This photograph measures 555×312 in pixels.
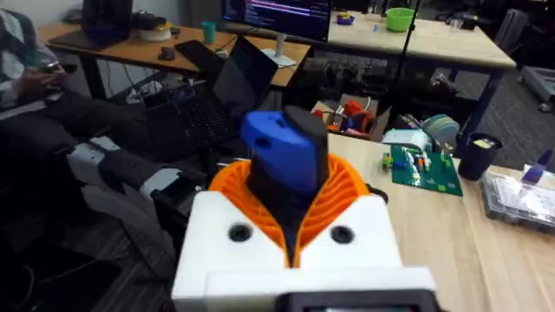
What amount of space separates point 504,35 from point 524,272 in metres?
5.55

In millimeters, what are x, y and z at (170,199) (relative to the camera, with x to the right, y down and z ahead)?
(-142, 62, 405)

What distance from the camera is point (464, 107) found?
240.3cm

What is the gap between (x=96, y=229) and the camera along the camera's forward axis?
1686mm

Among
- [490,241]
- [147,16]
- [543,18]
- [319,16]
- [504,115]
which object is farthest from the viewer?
[543,18]

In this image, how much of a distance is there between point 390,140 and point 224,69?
1.934 feet

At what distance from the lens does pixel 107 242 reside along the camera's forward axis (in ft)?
5.32

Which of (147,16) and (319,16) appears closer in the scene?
(319,16)

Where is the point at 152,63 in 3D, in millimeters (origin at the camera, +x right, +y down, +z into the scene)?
(-597, -407, 1465)

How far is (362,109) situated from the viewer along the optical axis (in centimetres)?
127.5

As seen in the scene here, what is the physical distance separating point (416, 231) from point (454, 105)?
2.09 meters

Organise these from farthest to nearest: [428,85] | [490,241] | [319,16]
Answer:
1. [428,85]
2. [319,16]
3. [490,241]

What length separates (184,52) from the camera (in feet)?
5.19

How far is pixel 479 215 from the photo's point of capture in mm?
740

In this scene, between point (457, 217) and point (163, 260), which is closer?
point (457, 217)

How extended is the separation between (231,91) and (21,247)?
54.56 inches

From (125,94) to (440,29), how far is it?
9.121ft

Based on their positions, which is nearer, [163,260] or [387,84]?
[163,260]

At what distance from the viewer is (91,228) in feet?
5.54

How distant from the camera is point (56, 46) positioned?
5.051ft

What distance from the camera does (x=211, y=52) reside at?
63.11 inches

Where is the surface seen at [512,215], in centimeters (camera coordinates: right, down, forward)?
(51.9, 14.3, 71.0)

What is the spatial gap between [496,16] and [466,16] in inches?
115.05
